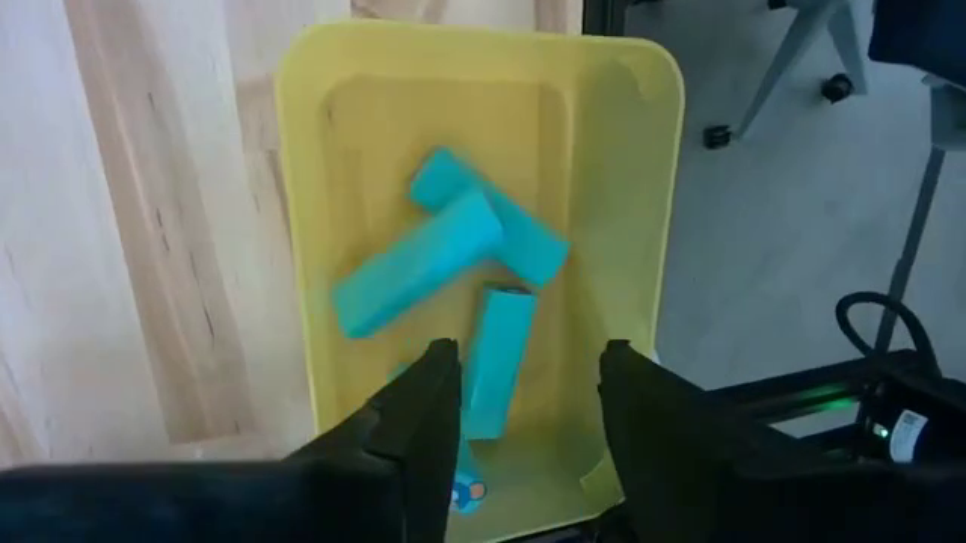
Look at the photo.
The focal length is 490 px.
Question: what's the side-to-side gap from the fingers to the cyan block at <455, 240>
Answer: Left 2.3 centimeters.

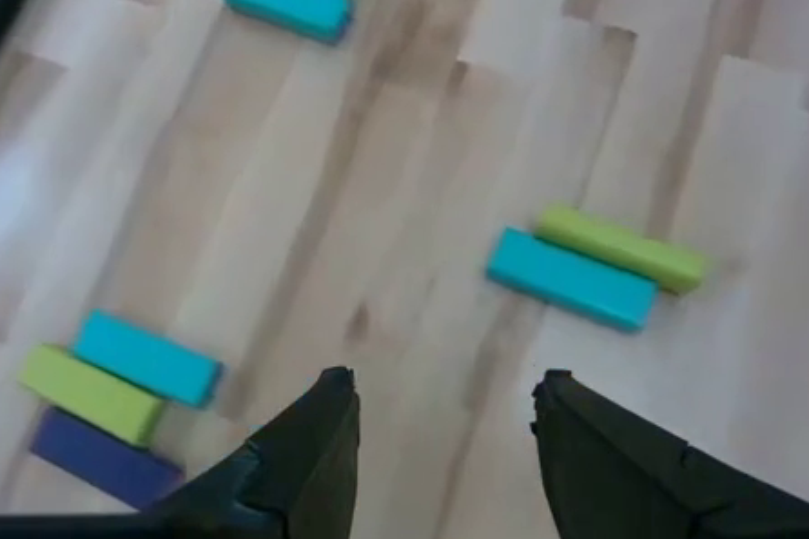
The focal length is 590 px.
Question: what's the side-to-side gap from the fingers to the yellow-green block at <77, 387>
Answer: Left 16.9 centimeters.

